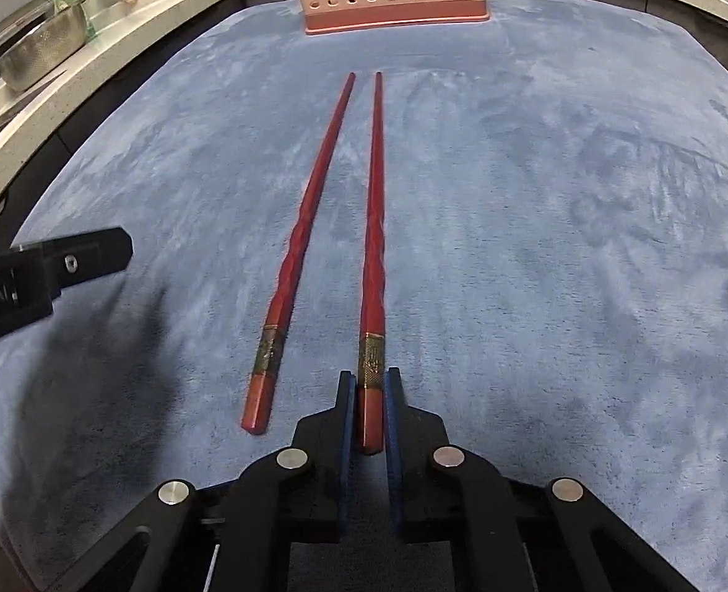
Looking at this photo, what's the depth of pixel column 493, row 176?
17.0 cm
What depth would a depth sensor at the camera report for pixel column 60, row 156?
34.4 cm
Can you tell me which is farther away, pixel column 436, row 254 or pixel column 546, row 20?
pixel column 546, row 20
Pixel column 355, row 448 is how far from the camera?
11.7 cm
